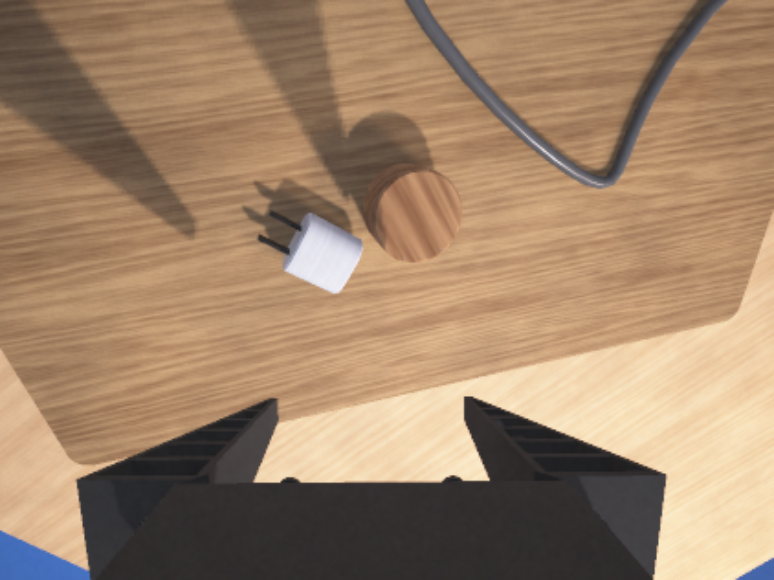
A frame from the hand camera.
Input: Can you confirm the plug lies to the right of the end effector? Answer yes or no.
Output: no
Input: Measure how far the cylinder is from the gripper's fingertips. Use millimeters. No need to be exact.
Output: My estimate: 89 mm.
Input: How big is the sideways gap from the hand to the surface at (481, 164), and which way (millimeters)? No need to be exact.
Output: Estimate: 56 mm right.
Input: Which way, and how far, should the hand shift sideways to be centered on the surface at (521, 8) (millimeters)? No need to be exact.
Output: 67 mm right.
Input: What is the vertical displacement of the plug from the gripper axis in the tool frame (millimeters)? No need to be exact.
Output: About 62 mm up.
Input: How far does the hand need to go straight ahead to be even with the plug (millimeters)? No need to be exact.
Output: Estimated 34 mm.
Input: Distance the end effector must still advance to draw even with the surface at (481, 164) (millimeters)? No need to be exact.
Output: That'd be 62 mm.
